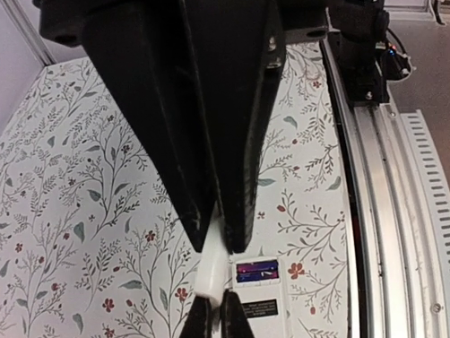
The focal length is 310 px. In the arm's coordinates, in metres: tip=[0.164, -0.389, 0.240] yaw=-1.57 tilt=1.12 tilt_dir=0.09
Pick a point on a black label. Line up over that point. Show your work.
Black label: at (256, 309)
Spot straight below the gripper: (216, 304)
Gap right in the image ≈ -0.002 m
Gap up in the image ≈ 0.028 m
Image right, in the arm's axes = (cos(yaw), sin(yaw)) = (cos(-1.57), sin(-1.57)) = (0.001, -1.000)
Image up, in the arm's axes = (-sin(yaw), cos(yaw)) = (1.000, 0.001)
Move = gap right × image right + gap up × image up = -0.002 × (0.001, -1.000) + 0.028 × (1.000, 0.001) = (0.028, 0.002) m
New position = tip + move = (0.164, -0.389) + (0.028, 0.002) = (0.192, -0.387) m
Length of the move = √(0.028² + 0.002²) = 0.028 m
Lined up to begin with (within 0.02 m)? 0.028 ≥ 0.02, so no
